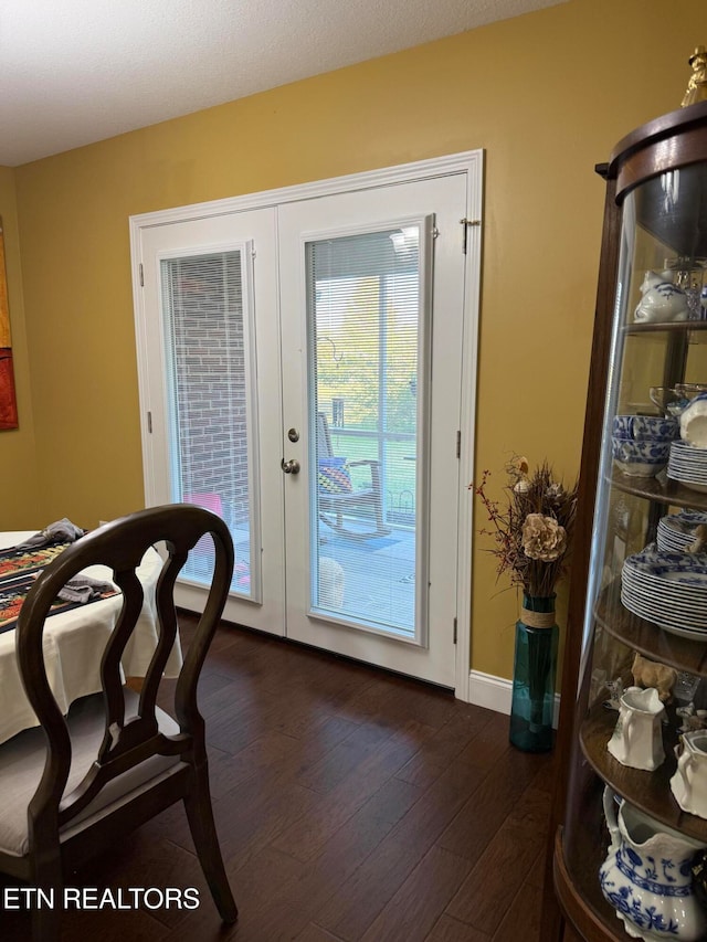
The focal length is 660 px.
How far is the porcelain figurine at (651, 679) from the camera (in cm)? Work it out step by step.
Edges: (630, 669), (674, 687)
Physical size ≈ 9.6 cm
Apparent size = √((674 − 630)² + (687 − 669)²) = 48 px
Depth = focal length × physical size / apparent size = 660 × 9.6 / 48 = 132.0 cm
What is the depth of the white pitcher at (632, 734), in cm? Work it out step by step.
Edges: (636, 687), (636, 770)
Physical size ≈ 16.1 cm
Apparent size = 770 − 687 = 83 px
Depth = focal length × physical size / apparent size = 660 × 16.1 / 83 = 128.0 cm
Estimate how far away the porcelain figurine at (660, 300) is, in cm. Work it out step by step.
Edges: (634, 310), (688, 310)
Physical size ≈ 10.1 cm
Apparent size = 688 − 634 = 54 px
Depth = focal length × physical size / apparent size = 660 × 10.1 / 54 = 123.4 cm
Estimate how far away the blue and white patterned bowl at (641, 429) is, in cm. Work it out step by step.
Edges: (612, 427), (678, 429)
Physical size ≈ 12.5 cm
Apparent size = √((678 − 612)² + (429 − 427)²) = 66 px
Depth = focal length × physical size / apparent size = 660 × 12.5 / 66 = 125.0 cm
